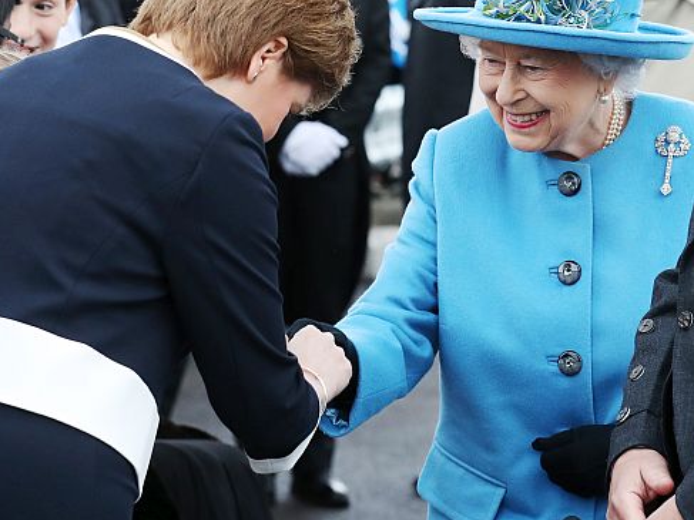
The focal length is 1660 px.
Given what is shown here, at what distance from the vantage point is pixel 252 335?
2290 millimetres

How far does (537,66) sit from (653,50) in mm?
192

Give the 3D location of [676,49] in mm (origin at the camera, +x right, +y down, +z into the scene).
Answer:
(555, -355, 2787)

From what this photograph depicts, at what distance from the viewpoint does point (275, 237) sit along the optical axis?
7.49 ft

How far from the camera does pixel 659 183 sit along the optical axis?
9.33ft

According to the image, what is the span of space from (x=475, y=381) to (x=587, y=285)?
9.7 inches

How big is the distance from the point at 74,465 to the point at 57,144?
414 millimetres

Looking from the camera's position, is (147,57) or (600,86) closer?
(147,57)

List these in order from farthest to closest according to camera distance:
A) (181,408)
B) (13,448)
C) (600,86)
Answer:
(181,408) > (600,86) > (13,448)

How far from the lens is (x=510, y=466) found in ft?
9.10

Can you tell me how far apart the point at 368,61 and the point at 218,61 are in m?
3.72

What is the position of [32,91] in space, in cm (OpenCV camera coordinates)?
(-42, -22, 220)

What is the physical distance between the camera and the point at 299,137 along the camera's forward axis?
568 centimetres

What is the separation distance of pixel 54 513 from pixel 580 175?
1114mm

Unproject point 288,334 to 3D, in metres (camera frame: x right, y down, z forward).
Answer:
(-0.10, 0.13, 2.82)

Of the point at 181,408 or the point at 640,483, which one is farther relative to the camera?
the point at 181,408

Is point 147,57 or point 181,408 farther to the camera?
point 181,408

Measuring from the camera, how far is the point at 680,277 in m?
2.40

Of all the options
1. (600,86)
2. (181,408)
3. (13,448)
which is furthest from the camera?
(181,408)

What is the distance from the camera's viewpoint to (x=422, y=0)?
5.99 meters

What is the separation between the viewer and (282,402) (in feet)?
7.78

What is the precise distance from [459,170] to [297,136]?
2.87 meters

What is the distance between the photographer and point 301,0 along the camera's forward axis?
2390mm
